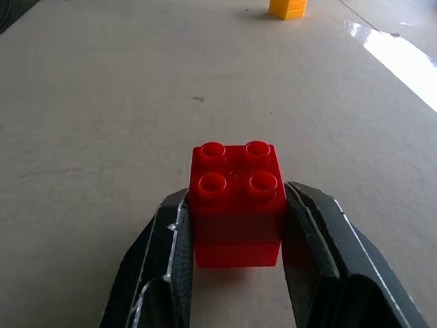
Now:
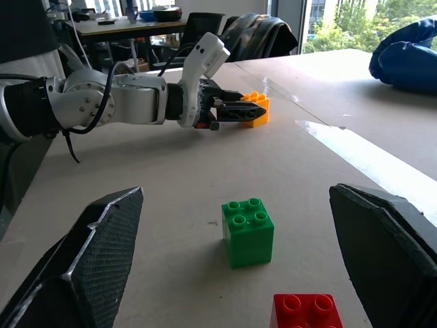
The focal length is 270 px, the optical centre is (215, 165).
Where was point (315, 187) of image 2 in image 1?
[338, 88]
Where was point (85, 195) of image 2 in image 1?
[62, 49]
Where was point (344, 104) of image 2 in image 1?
[407, 12]
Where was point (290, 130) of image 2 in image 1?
[327, 27]
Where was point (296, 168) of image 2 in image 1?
[321, 65]
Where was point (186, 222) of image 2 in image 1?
[167, 93]
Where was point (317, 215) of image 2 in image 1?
[331, 115]
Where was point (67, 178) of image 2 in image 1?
[47, 30]
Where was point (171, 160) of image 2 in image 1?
[172, 32]
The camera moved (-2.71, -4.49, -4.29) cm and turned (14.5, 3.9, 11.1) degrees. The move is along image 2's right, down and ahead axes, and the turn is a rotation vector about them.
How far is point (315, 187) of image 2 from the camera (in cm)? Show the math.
Same point in image 1: (338, 88)
Lens distortion: small
Without the rotation = (338, 88) rotated by (-14.5, -3.9, -11.1) degrees = (302, 140)
Shift in y = 140 - 187 = -47 px
Pixels from centre = 140 - 165 = -25 px
Depth = (focal length * move down - pixels from centre * move ahead) / shift = (270 * (-4.49) - (-25) * (-4.29)) / (-47) = (-1212.3 - 107.25) / (-47) = -1319.55 / (-47) = 28.1 cm
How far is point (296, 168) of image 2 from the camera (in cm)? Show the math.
Same point in image 1: (321, 65)
Lens distortion: small
Without the rotation = (321, 65) rotated by (-14.5, -3.9, -11.1) degrees = (281, 123)
Shift in y = 123 - 168 = -45 px
Pixels from centre = 123 - 165 = -42 px
Depth = (focal length * move down - pixels from centre * move ahead) / shift = (270 * (-4.49) - (-42) * (-4.29)) / (-45) = (-1212.3 - 180.18) / (-45) = -1392.48 / (-45) = 30.9 cm
